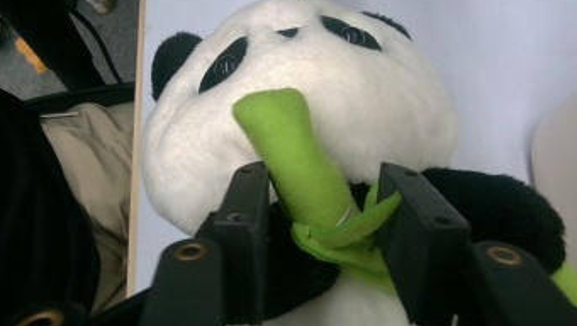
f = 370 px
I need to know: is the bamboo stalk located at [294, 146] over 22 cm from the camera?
No
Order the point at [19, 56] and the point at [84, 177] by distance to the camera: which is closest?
The point at [84, 177]
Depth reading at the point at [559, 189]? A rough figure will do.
18 cm
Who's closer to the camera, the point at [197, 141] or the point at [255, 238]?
The point at [255, 238]
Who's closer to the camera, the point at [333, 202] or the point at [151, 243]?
The point at [333, 202]
